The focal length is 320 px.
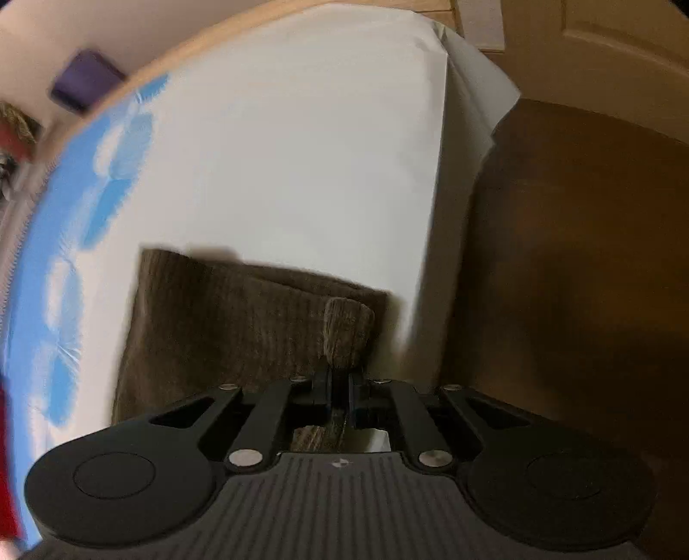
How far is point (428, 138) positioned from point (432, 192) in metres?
0.044

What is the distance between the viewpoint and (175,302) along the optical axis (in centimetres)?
18.2

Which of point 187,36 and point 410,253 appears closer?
point 410,253

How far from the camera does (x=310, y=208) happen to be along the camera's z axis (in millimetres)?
216

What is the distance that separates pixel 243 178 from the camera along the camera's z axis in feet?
0.830

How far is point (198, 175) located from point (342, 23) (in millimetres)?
225

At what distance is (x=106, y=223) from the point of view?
364 millimetres

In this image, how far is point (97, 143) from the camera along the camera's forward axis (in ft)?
1.641

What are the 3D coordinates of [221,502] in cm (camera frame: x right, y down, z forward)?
(-2.0, 3.6, 4.4)

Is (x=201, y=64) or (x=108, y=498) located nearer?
(x=108, y=498)

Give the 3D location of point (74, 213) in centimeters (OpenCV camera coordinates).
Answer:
(-51.8, -14.9, 45.6)

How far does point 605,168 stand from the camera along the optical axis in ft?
1.166

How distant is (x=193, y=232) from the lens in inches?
10.33

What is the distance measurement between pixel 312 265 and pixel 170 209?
7.52 inches

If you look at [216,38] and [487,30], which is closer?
[216,38]

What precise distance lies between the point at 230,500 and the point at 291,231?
7.46 inches

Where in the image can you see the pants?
(224, 318)

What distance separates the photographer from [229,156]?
0.271 metres
